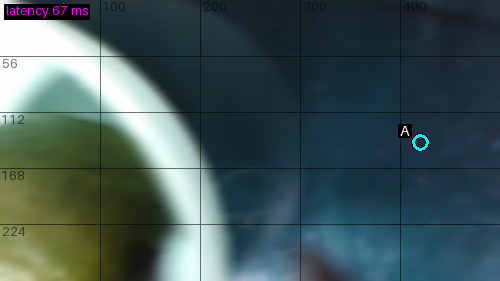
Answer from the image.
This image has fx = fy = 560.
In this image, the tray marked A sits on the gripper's right.
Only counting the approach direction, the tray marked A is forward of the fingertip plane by 1.4 cm.
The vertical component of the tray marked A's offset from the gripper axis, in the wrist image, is 2.2 cm up.
